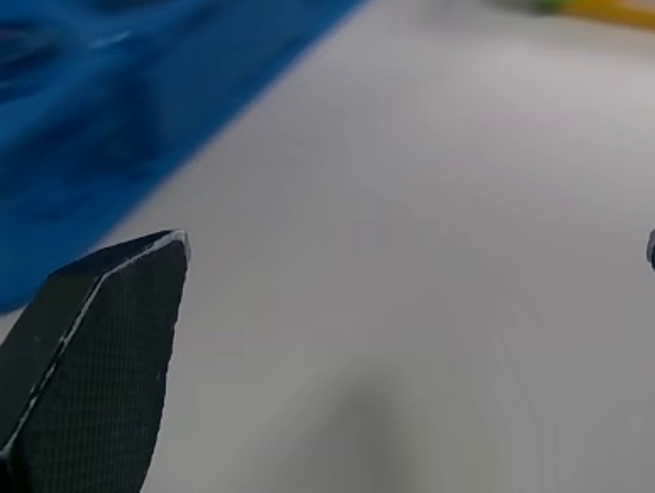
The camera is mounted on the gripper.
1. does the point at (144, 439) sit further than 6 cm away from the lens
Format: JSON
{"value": true}
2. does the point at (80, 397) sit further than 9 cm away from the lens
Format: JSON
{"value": false}
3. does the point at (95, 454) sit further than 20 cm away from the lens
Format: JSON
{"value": false}
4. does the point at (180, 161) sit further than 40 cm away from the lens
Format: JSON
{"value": false}
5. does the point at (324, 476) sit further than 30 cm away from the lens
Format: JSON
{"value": false}
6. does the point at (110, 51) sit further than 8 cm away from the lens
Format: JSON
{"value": true}
